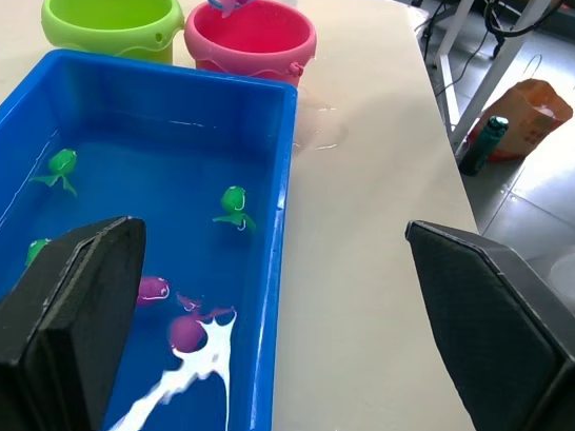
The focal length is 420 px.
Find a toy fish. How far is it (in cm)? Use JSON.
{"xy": [61, 163], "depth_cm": 30.0}
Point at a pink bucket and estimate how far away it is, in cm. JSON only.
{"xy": [265, 39], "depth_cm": 40.9}
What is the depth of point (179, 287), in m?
0.258
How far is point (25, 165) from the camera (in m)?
0.289
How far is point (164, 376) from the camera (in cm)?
22.2
